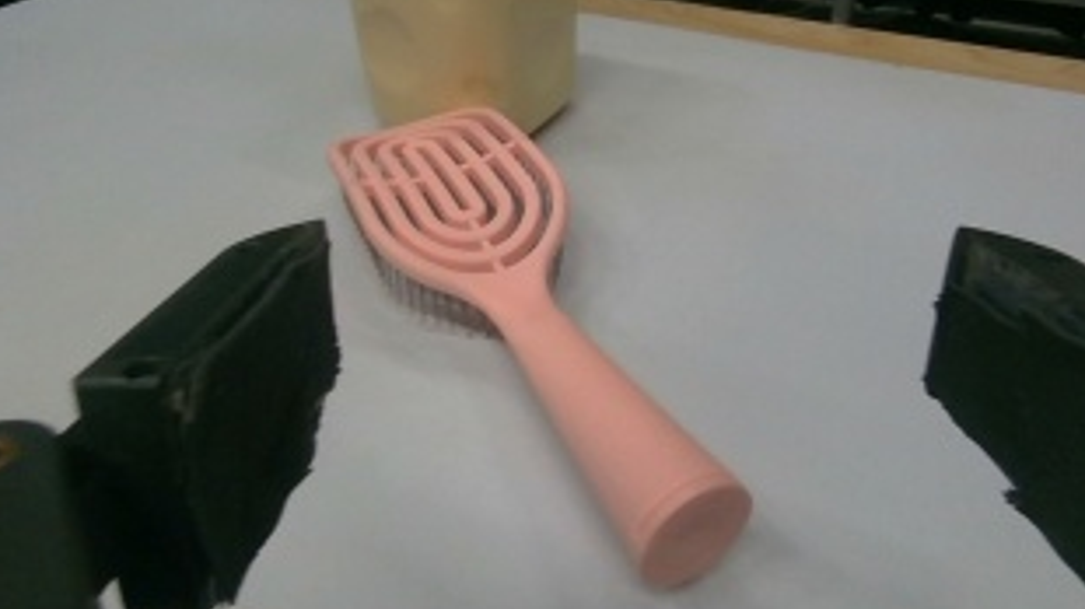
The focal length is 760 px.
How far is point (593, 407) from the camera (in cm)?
19.3
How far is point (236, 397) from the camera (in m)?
0.070
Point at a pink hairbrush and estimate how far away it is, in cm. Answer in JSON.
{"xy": [456, 194], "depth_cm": 27.7}
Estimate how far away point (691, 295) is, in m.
0.271
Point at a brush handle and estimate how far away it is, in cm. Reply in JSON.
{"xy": [677, 502], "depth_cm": 16.5}
